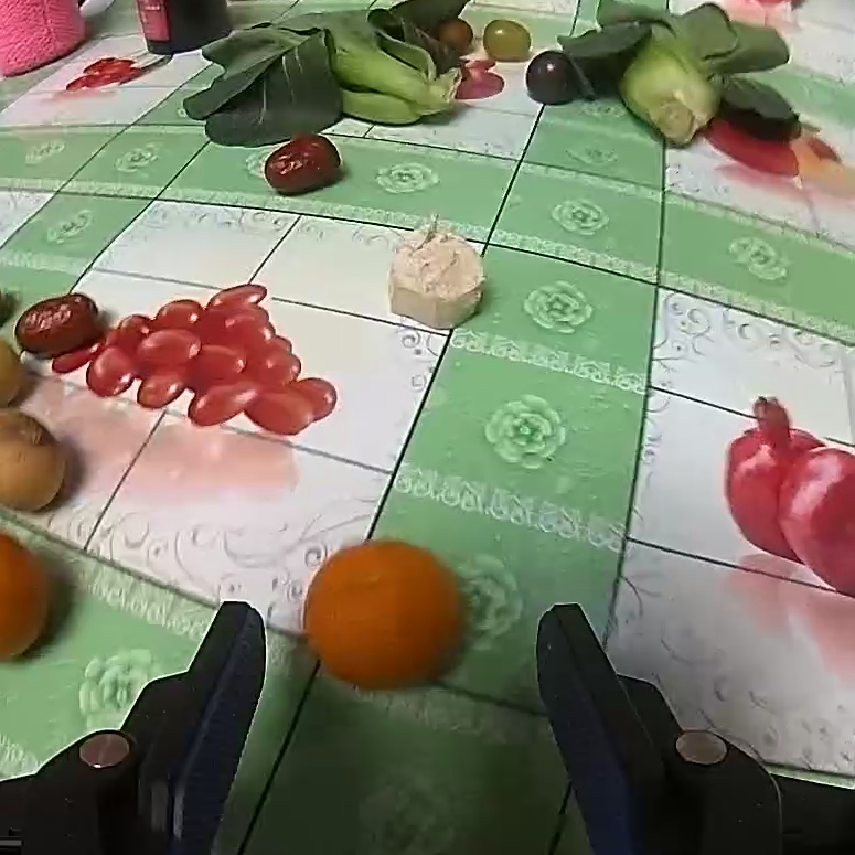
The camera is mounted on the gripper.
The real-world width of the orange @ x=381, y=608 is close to 1.2 in.
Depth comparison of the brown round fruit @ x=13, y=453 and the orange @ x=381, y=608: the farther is the brown round fruit.
